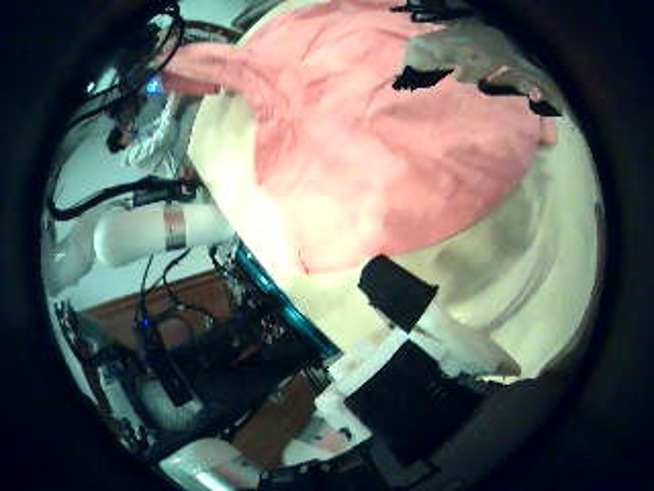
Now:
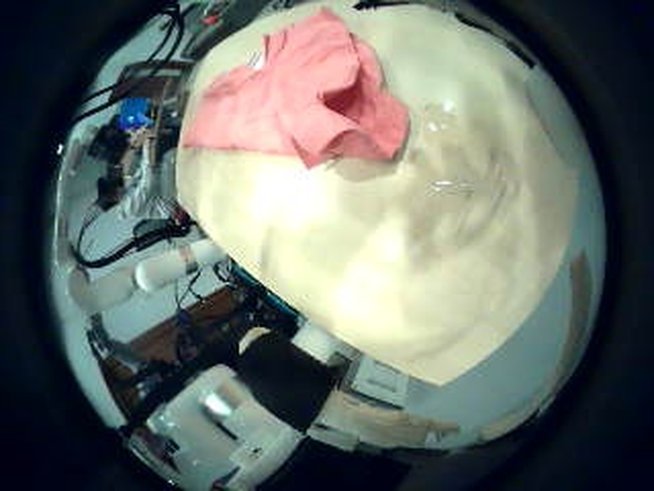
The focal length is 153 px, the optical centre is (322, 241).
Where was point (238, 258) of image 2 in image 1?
[254, 246]
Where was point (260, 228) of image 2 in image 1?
[329, 198]
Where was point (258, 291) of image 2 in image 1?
[271, 301]
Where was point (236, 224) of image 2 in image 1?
[270, 184]
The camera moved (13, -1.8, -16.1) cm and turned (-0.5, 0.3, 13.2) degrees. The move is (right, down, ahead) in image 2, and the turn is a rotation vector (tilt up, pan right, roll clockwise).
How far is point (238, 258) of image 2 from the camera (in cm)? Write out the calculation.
In image 1: (254, 246)
Lens distortion: too large to triangulate
Estimated depth ≈ 40.2 cm
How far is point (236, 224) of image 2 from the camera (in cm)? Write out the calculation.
In image 1: (270, 184)
Lens distortion: too large to triangulate
Estimated depth ≈ 36.0 cm
